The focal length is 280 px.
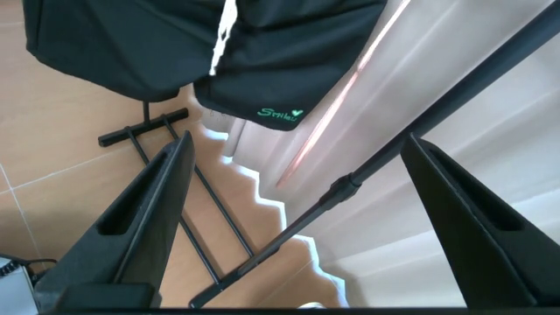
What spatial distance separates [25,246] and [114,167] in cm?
37.9

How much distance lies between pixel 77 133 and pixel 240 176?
2.282ft

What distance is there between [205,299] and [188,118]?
81.6cm

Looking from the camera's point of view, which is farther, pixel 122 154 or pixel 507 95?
pixel 122 154

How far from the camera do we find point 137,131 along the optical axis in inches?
49.06

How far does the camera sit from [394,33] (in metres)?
0.562

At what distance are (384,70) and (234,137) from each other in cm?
69.6

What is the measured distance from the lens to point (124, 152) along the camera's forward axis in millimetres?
1193

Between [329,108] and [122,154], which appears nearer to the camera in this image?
[329,108]

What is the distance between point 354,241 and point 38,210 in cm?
109.6

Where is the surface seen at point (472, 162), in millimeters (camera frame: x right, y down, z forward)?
(394, 8, 564)

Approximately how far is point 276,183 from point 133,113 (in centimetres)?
74.0

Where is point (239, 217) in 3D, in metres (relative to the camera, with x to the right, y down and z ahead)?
(-0.167, 0.255, 1.221)

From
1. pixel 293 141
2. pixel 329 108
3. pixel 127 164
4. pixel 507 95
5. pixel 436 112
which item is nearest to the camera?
pixel 436 112

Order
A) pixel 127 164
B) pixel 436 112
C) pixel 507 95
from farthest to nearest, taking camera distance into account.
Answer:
pixel 127 164 > pixel 507 95 > pixel 436 112

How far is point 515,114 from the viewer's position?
483 millimetres

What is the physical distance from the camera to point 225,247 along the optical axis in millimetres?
1139

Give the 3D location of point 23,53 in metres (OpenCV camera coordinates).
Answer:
(-1.104, -0.454, 1.202)

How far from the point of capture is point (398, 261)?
825 millimetres

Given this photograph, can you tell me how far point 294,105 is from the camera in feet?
2.007

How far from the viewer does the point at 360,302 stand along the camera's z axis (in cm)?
106.2

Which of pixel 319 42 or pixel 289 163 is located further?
pixel 289 163

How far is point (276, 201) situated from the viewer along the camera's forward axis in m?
1.283
